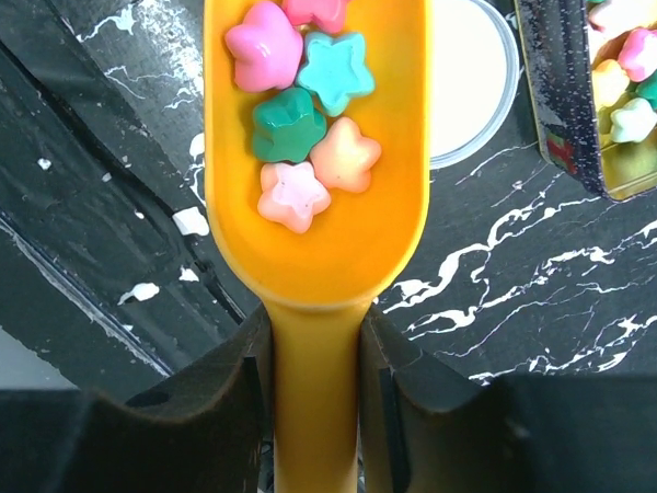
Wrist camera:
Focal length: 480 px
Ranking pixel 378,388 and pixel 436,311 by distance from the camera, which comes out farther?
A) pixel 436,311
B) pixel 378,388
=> A
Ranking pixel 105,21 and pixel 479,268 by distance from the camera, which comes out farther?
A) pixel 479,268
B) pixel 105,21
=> A
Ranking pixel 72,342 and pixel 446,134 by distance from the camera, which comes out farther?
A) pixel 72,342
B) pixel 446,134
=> A
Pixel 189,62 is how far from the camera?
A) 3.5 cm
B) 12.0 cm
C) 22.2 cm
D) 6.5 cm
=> C
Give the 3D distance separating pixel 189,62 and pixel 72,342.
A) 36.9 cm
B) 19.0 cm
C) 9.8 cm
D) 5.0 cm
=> B
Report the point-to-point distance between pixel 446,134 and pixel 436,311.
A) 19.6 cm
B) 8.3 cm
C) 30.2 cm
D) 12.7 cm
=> D
